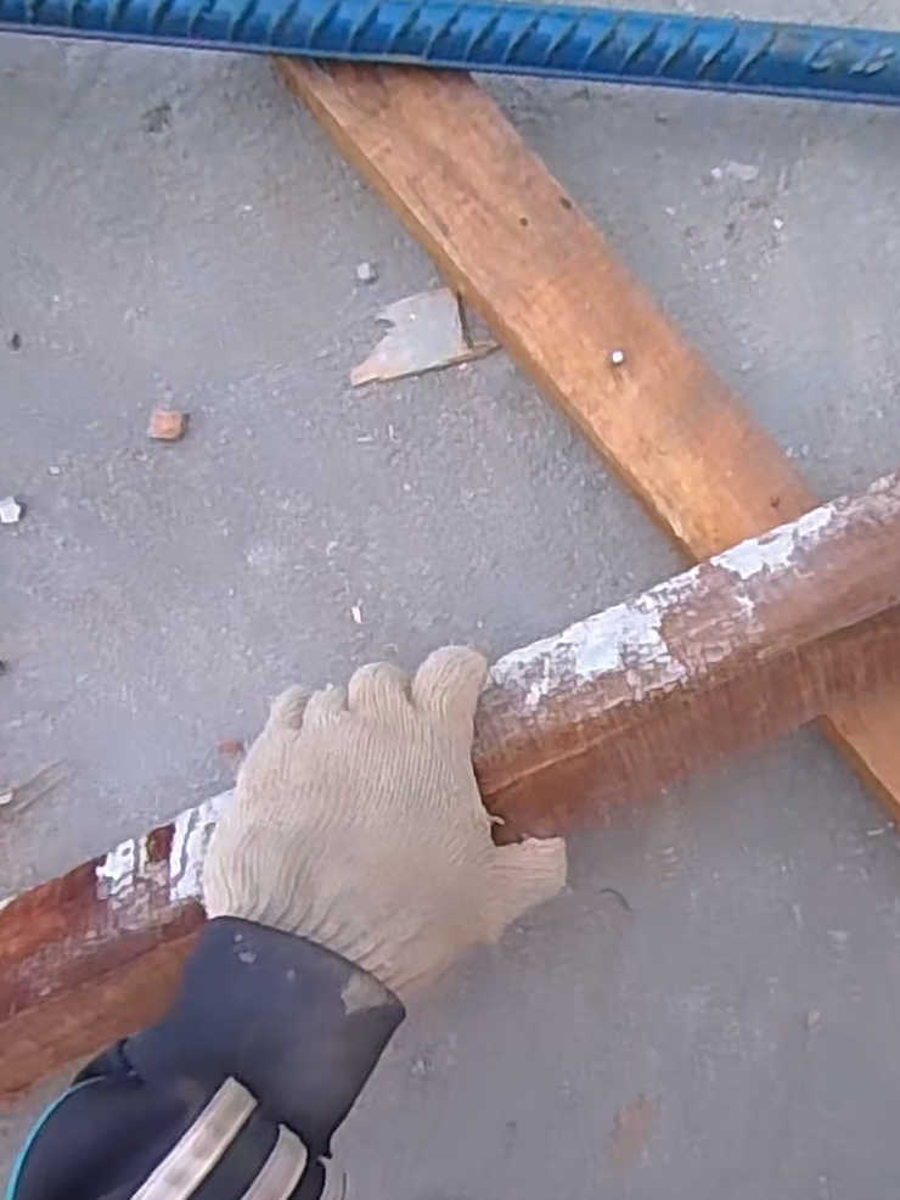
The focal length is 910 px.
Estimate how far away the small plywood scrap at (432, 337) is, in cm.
41.0
